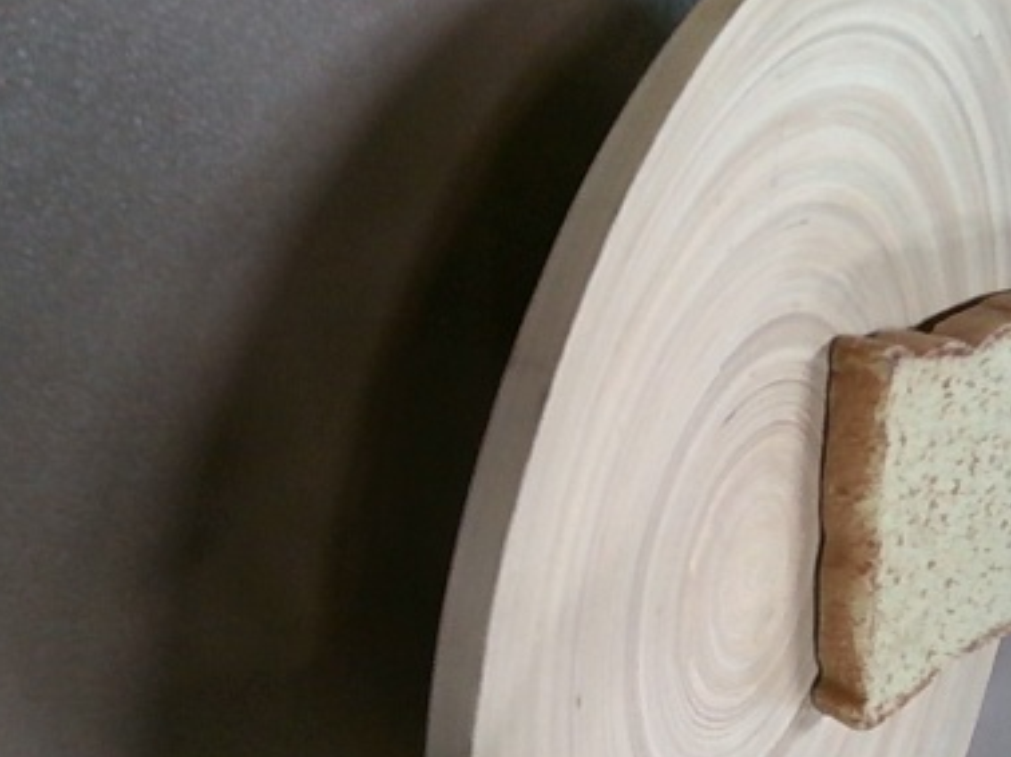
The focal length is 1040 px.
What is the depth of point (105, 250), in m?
0.13
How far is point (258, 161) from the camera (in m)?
0.14
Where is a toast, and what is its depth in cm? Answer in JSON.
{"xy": [985, 493], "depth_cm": 31.0}
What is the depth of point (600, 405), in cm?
18.1
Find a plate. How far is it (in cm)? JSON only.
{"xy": [758, 402], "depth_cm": 24.4}
